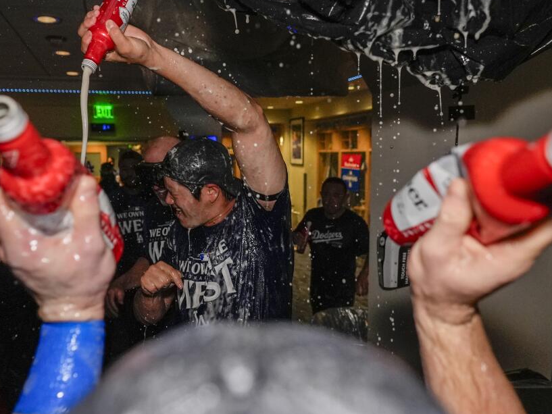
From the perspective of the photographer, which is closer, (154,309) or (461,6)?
(461,6)

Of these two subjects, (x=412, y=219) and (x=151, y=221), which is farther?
(x=151, y=221)

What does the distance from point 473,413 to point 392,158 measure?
1.91 m

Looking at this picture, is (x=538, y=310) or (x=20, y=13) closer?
(x=538, y=310)

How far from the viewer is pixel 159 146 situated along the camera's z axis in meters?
3.60

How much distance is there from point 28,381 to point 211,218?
147cm

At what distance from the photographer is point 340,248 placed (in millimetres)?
4805

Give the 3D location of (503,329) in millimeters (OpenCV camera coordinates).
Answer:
(1287, 699, 2373)

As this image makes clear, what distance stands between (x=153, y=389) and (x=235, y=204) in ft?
5.75

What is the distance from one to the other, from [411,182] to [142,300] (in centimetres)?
187

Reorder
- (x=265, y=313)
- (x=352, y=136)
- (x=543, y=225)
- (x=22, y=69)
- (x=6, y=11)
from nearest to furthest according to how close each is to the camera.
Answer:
(x=543, y=225) < (x=265, y=313) < (x=6, y=11) < (x=22, y=69) < (x=352, y=136)

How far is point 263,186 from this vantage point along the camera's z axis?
1998mm

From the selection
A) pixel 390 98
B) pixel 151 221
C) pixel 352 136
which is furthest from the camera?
pixel 352 136

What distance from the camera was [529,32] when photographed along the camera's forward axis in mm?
1451

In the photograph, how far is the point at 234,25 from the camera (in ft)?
9.73

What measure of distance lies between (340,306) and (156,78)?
3.08 meters

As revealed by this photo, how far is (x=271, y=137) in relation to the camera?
1874 millimetres

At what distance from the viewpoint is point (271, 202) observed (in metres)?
2.04

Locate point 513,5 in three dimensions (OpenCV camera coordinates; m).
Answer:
(0.77, -0.65, 1.39)

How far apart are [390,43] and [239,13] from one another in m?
1.72

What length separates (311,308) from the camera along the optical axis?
5.66m

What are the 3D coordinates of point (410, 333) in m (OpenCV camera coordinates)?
(0.83, 0.79, 2.59)

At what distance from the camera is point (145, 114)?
13.0 m
